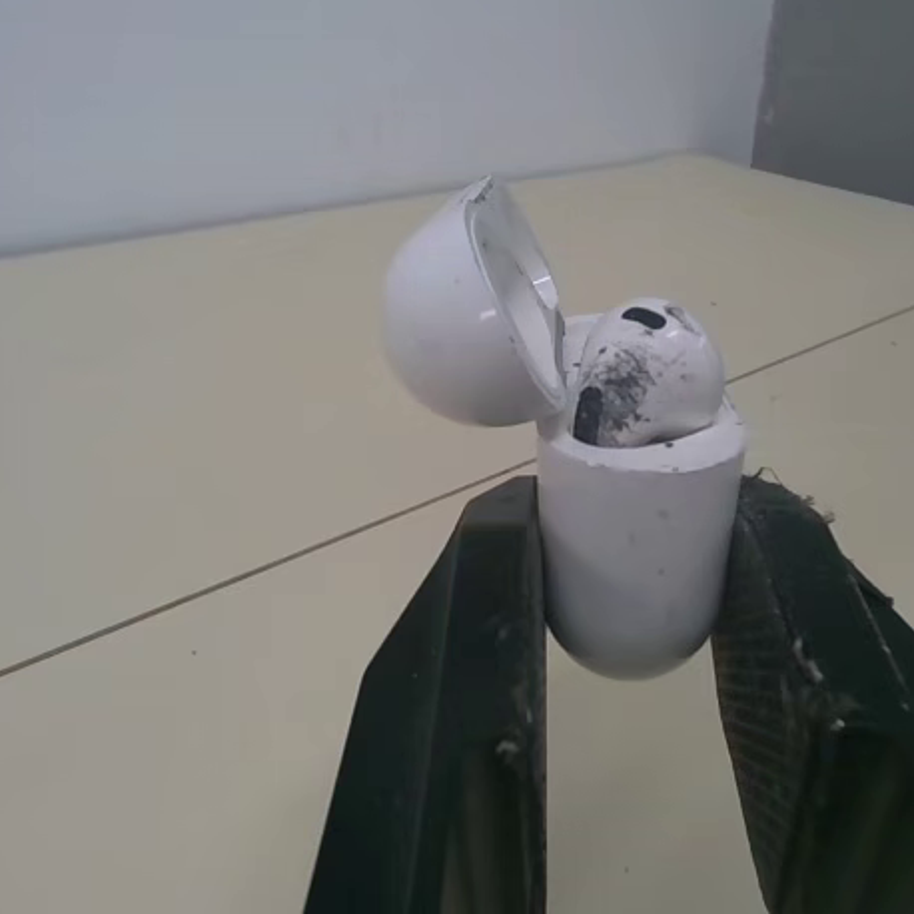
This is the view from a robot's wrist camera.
Side to side, the width of the earbud is about 1.3 centimetres.
The breadth of the rounded lid is about 1.7 centimetres.
As the crow flies, the earbud near 649,380 to the rounded lid near 471,330 is 1.7 centimetres.
Along the camera's viewing axis, the rounded lid is 6.6 centimetres out.
